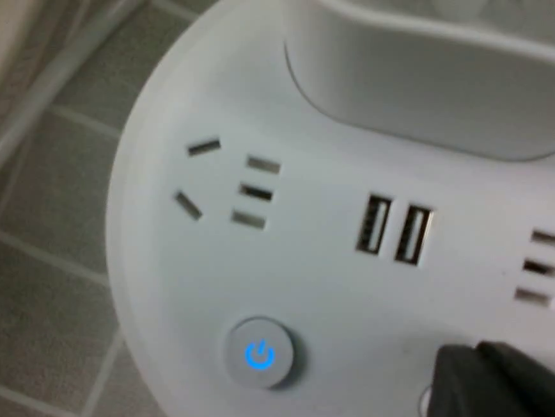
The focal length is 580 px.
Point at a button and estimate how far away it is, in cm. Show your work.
Position in the image: (259, 343)
Edges: (259, 318), (259, 387)
Size in pixels = 387 - 318 = 69 px
Actual size ~ 1.5 cm
Depth = focal length * actual size / size in pixels = 580 * 1.5 / 69 = 12.6 cm
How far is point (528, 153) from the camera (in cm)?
11.8
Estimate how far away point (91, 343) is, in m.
0.164
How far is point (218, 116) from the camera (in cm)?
13.1
